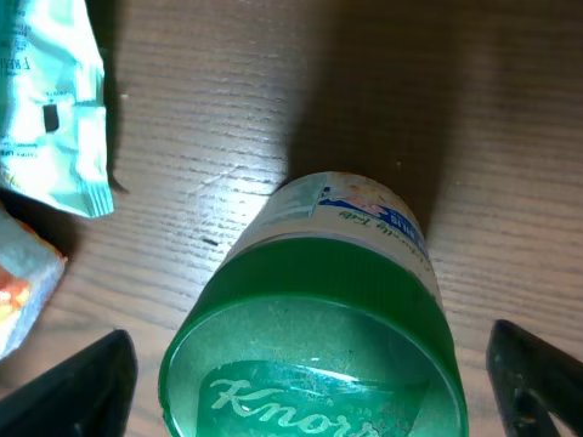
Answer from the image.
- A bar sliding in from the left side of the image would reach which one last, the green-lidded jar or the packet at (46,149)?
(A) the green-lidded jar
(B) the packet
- (A)
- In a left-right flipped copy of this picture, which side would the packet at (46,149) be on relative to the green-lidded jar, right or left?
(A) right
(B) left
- (A)
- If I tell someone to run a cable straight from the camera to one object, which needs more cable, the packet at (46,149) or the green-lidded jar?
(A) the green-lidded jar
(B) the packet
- (B)
